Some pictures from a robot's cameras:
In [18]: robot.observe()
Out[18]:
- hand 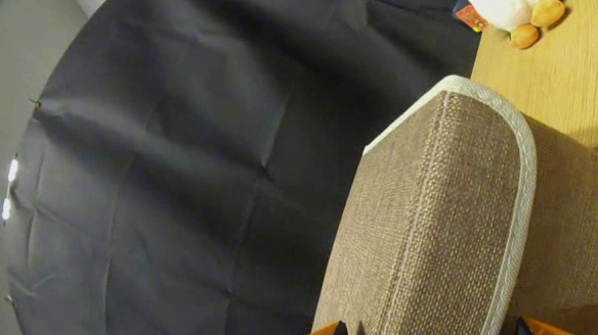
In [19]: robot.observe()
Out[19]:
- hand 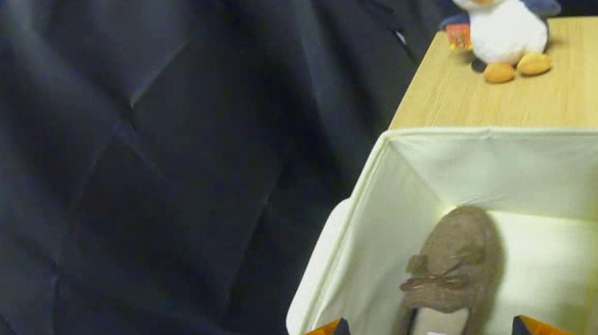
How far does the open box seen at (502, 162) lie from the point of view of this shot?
Maybe 0.225 m.
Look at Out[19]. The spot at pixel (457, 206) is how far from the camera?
Estimated at 0.332 m.
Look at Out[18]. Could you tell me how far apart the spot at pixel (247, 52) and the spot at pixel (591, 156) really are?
Around 0.994 m, point to point.
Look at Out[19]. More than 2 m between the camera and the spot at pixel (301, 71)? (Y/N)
N
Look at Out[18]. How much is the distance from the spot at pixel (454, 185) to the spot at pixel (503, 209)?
approx 0.024 m
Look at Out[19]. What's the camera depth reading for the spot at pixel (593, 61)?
It's 0.341 m away.
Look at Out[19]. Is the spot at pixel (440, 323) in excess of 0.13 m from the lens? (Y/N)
Y
